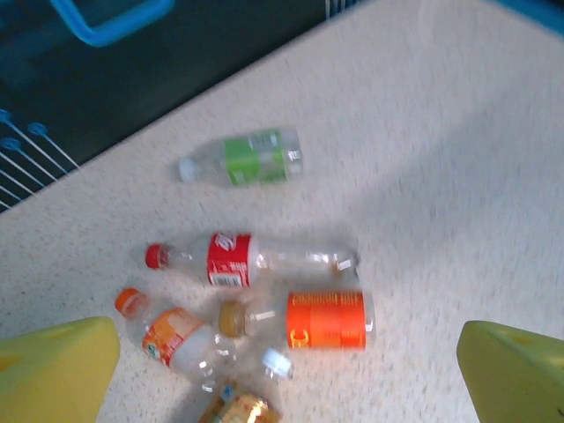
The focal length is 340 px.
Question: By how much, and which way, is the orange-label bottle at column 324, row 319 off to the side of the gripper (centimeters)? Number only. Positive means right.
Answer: 3.6

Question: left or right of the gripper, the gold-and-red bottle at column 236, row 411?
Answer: left

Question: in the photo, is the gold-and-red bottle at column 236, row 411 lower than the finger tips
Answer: yes

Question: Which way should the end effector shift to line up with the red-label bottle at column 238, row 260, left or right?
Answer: left

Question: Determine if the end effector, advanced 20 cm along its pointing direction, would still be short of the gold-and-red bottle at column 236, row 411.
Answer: no

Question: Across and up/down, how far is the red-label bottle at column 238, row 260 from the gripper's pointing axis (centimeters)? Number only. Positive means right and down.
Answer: -5.1, 13.8

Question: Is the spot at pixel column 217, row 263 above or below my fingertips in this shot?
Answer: above

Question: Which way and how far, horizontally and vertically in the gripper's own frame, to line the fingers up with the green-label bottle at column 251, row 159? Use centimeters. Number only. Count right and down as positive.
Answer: -4.5, 6.3

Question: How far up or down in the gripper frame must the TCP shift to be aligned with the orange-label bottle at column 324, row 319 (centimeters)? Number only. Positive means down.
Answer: 16.9

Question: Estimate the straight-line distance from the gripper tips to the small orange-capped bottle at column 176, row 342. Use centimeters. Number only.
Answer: 27.9

